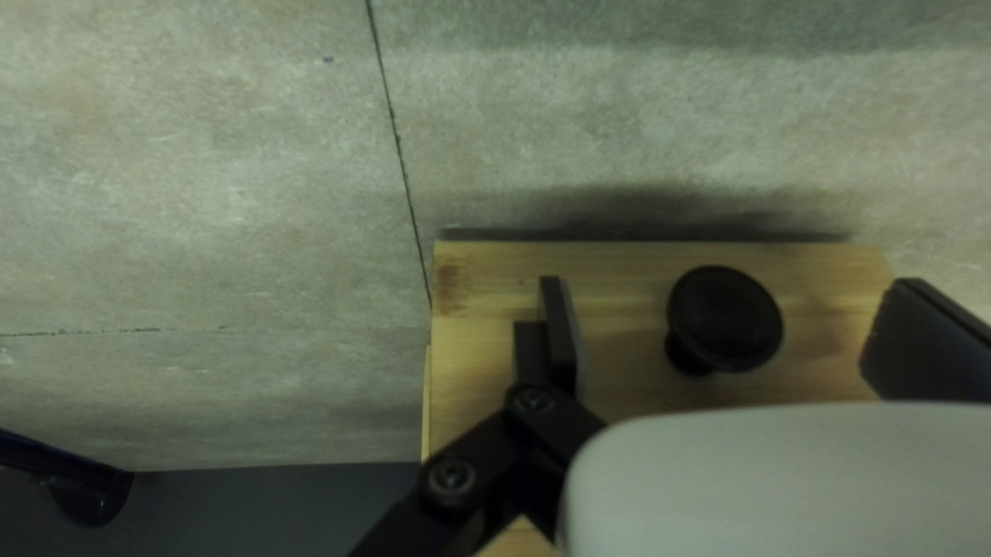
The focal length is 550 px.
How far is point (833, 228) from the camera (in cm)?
19.6
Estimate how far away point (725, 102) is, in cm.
14.2
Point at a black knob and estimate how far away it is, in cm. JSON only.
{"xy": [725, 318], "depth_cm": 15.5}
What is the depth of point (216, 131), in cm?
14.3
